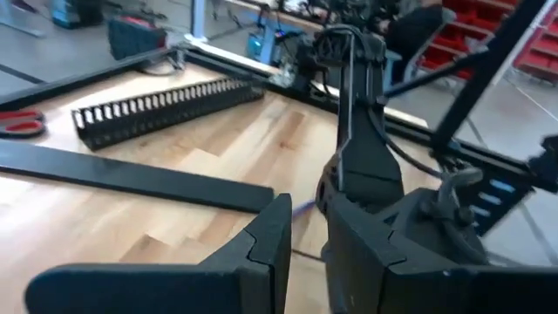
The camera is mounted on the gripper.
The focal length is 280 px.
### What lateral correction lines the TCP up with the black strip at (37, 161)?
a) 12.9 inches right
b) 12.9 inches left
b)

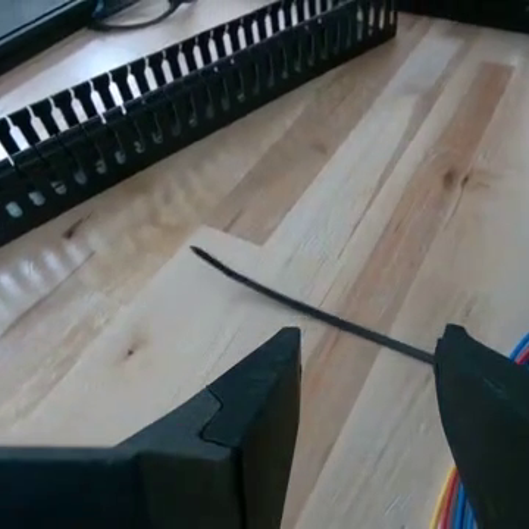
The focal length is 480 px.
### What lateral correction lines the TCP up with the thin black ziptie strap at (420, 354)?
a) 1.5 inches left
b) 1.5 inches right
b)

